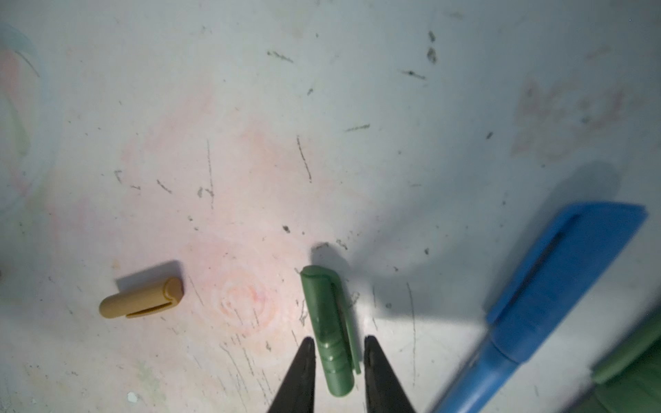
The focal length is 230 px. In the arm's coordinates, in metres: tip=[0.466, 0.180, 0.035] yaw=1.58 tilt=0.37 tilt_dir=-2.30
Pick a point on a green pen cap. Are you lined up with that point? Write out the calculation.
Green pen cap: at (329, 329)
Going straight down, the gripper lands at: (338, 336)
Error right in the image ≈ -0.004 m
Error up in the image ≈ 0.003 m
Image right, in the arm's axes = (cos(yaw), sin(yaw)) = (cos(1.58), sin(1.58)) = (-0.009, 1.000)
Image up, in the arm's axes = (-sin(yaw), cos(yaw)) = (-1.000, -0.009)
Move = error right · image right + error up · image up = -0.004 · (-0.009, 1.000) + 0.003 · (-1.000, -0.009) = (-0.003, -0.004) m
New position = tip + move = (0.466, 0.180) + (-0.003, -0.004) = (0.463, 0.176) m
Length of the move = √((-0.003)² + (-0.004)²) = 0.005 m
Lined up (within 0.02 m)? 0.005 < 0.02, so yes
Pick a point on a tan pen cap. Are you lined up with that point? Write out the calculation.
Tan pen cap: at (141, 298)
Going straight down, the gripper lands at: (338, 336)
Error right in the image ≈ -0.112 m
Error up in the image ≈ 0.000 m
Image right, in the arm's axes = (cos(yaw), sin(yaw)) = (cos(1.58), sin(1.58)) = (-0.009, 1.000)
Image up, in the arm's axes = (-sin(yaw), cos(yaw)) = (-1.000, -0.009)
Move = error right · image right + error up · image up = -0.112 · (-0.009, 1.000) + 0.000 · (-1.000, -0.009) = (0.001, -0.112) m
New position = tip + move = (0.466, 0.180) + (0.001, -0.112) = (0.467, 0.068) m
Length of the move = √(0.001² + (-0.112)²) = 0.112 m
Lined up (within 0.02 m)? 0.112 ≥ 0.02, so no
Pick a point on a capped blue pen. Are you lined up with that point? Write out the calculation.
Capped blue pen: at (558, 286)
Going straight down, the gripper lands at: (338, 336)
Error right in the image ≈ 0.073 m
Error up in the image ≈ 0.033 m
Image right, in the arm's axes = (cos(yaw), sin(yaw)) = (cos(1.58), sin(1.58)) = (-0.009, 1.000)
Image up, in the arm's axes = (-sin(yaw), cos(yaw)) = (-1.000, -0.009)
Move = error right · image right + error up · image up = 0.073 · (-0.009, 1.000) + 0.033 · (-1.000, -0.009) = (-0.034, 0.073) m
New position = tip + move = (0.466, 0.180) + (-0.034, 0.073) = (0.432, 0.253) m
Length of the move = √((-0.034)² + 0.073²) = 0.081 m
Lined up (within 0.02 m)? 0.081 ≥ 0.02, so no
